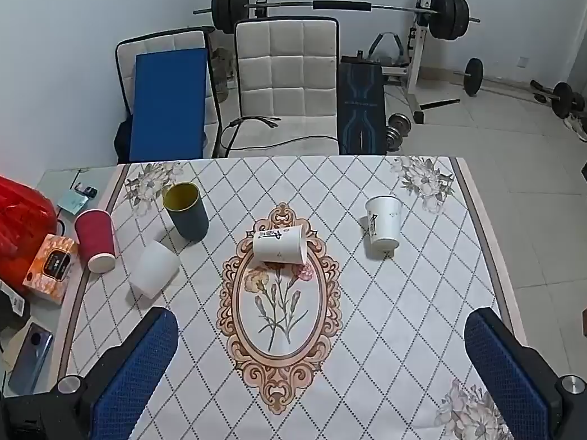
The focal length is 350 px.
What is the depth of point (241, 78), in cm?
127.3
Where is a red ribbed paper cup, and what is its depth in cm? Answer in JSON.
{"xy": [95, 241], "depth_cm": 56.7}
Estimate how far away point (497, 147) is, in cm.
200.7
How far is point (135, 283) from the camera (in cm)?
52.4
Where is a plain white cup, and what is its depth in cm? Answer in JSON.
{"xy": [153, 269], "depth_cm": 54.4}
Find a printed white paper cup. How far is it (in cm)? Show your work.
Pixel: (279, 245)
Edge pixels: (252, 245), (306, 245)
Span in pixels = 306 − 252 = 54 px
Actual span ≈ 9.6 cm
Depth = focal length × actual span ÷ span in pixels = 350 × 9.6 ÷ 54 = 62.2 cm
